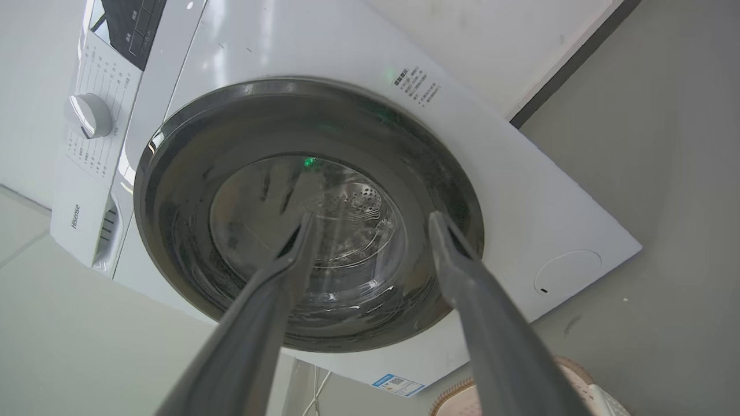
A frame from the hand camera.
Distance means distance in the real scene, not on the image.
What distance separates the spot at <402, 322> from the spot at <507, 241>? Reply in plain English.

roughly 23.5cm

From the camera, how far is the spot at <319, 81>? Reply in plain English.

Estimated at 28.7cm.

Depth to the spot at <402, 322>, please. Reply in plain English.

I'd say 52.5cm.

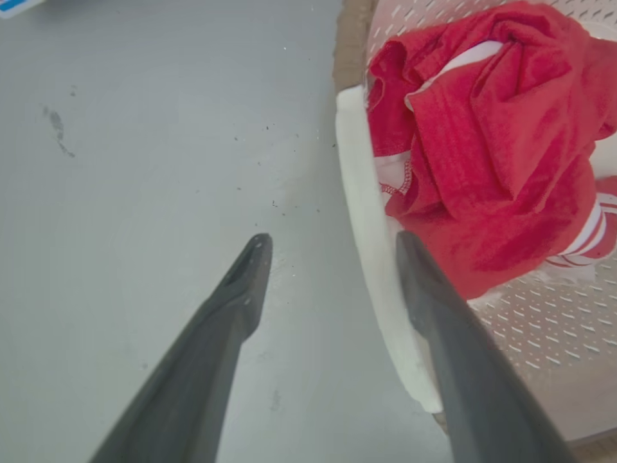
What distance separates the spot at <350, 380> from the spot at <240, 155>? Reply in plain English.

roughly 22.8cm

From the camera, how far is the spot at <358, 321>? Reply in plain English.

Estimated at 28.9cm.

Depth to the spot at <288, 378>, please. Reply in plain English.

I'd say 30.2cm.

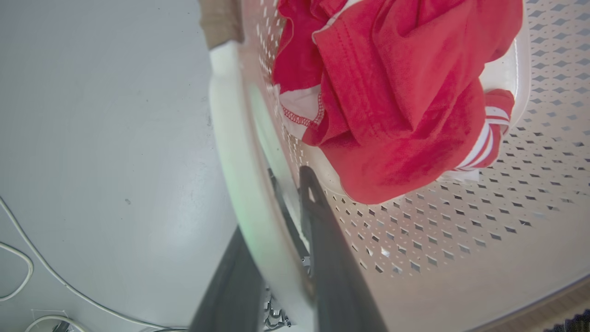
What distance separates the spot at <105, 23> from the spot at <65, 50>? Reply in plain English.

roughly 9.0cm

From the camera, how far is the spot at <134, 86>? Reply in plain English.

Estimated at 41.5cm.

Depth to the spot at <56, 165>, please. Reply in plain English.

I'd say 41.4cm.

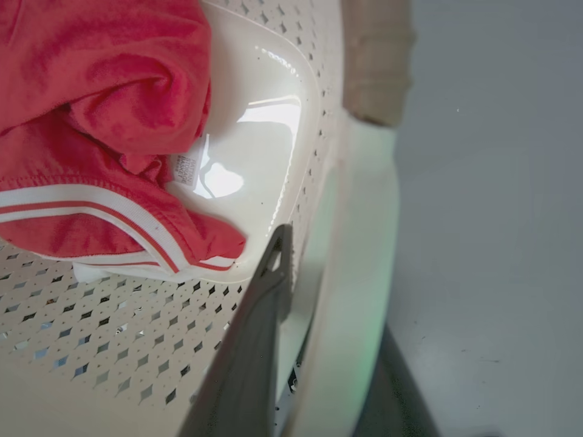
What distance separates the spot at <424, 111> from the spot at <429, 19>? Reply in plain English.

roughly 11.6cm

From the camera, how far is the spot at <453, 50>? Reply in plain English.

Estimated at 38.3cm.

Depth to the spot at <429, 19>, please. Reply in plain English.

I'd say 37.6cm.

